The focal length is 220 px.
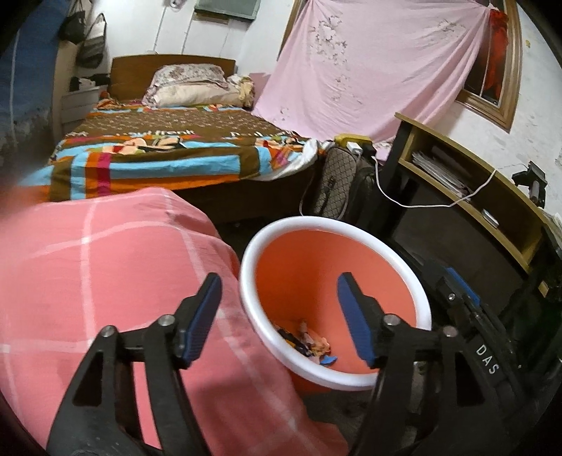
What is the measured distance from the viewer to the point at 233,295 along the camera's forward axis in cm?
19.0

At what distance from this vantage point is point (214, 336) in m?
0.134

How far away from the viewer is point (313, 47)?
45.30 inches

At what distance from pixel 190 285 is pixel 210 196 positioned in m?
0.523

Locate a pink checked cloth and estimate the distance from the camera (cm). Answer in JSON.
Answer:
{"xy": [105, 281], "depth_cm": 12.7}

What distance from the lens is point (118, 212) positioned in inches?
7.36

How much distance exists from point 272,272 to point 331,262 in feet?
0.396

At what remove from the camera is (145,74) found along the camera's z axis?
151.3 centimetres

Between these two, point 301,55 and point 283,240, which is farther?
point 301,55

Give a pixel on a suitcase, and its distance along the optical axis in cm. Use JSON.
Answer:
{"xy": [337, 182], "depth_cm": 80.0}

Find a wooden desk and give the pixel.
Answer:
(492, 196)

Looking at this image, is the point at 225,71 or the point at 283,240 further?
the point at 225,71

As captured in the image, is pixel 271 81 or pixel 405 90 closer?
pixel 405 90

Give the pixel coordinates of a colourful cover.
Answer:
(169, 147)

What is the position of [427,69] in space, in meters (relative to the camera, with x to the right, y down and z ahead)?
(0.703, -0.719, 0.623)

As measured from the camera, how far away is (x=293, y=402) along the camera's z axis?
12.0cm

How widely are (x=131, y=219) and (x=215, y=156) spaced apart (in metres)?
0.483

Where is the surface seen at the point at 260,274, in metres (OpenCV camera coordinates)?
(-0.023, 0.070, 0.288)

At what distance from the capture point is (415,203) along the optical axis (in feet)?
2.786

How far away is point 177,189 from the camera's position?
22.07 inches

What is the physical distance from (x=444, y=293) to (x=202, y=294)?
0.511 feet
